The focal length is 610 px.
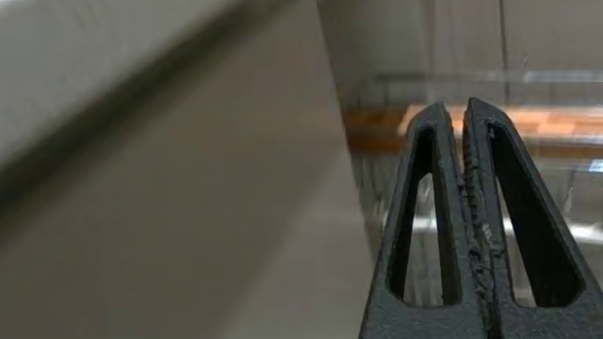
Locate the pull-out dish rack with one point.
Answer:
(559, 77)

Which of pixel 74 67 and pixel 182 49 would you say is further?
pixel 182 49

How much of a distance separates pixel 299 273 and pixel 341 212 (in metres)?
0.08

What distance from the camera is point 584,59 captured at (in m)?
0.70

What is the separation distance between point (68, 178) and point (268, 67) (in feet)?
0.52

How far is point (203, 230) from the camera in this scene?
0.33 meters

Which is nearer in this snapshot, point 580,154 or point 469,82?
point 580,154

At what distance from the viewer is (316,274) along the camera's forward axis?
447mm

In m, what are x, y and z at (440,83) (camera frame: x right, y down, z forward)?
(0.174, -0.108, 0.751)

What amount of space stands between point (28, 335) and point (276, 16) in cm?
22.5

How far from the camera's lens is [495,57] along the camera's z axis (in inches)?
29.64

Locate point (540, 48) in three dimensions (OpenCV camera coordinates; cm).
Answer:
(29.4, -15.0, 71.8)

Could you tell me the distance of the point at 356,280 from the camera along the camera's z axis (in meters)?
0.52

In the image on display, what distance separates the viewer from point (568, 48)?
70.2 cm

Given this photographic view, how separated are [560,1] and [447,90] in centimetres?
17.6

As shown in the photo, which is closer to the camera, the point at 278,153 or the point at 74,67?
the point at 74,67

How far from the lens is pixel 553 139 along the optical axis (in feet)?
1.80

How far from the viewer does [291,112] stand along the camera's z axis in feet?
1.32
